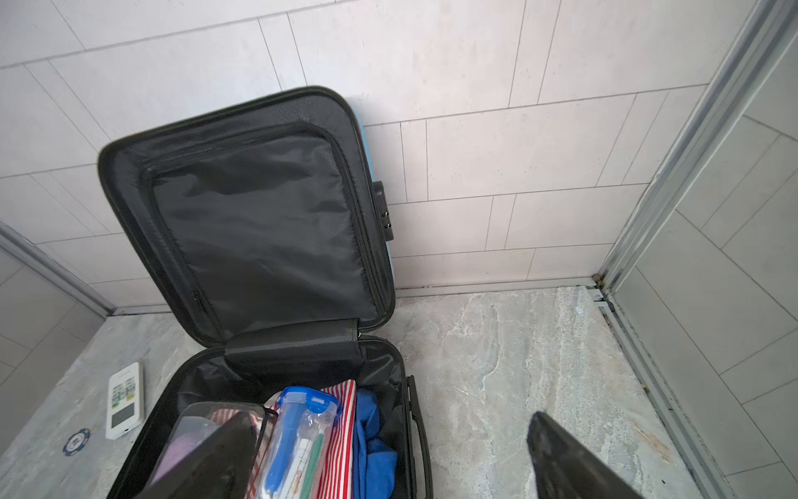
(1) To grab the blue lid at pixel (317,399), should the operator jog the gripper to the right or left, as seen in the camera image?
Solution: left
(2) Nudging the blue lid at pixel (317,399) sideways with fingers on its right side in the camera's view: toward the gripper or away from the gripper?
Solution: away from the gripper
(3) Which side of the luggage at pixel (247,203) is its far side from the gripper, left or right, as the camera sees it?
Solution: left
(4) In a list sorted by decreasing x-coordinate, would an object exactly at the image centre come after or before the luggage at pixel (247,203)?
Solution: before
